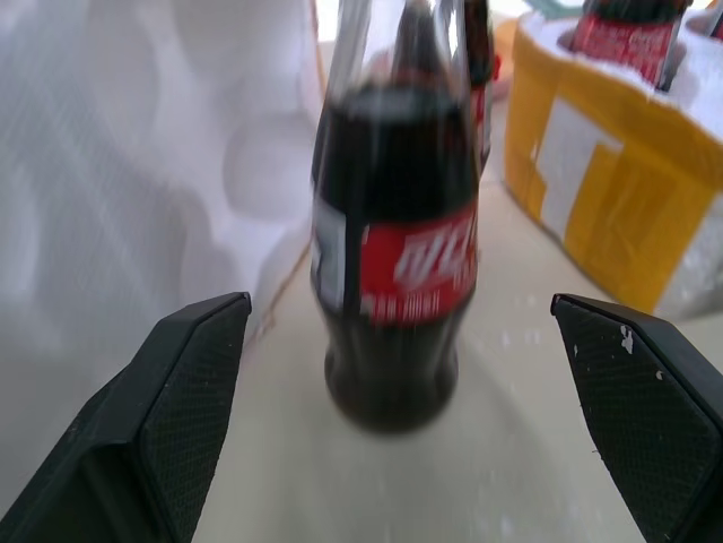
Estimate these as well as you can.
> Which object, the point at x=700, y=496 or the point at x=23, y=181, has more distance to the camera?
Given the point at x=700, y=496 and the point at x=23, y=181, the farther one from the lens is the point at x=23, y=181.
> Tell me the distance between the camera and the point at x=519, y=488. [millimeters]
In camera coordinates, the point at x=519, y=488 has a depth of 172 mm.
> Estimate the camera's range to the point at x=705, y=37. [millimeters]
Judging by eye, the point at x=705, y=37 is 245 mm from the camera.
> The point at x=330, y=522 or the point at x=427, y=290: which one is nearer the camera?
Of the point at x=330, y=522 and the point at x=427, y=290, the one in front from the camera's view is the point at x=427, y=290.
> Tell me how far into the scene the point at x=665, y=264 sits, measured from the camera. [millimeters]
Looking through the camera, the point at x=665, y=264 is about 204 mm away.
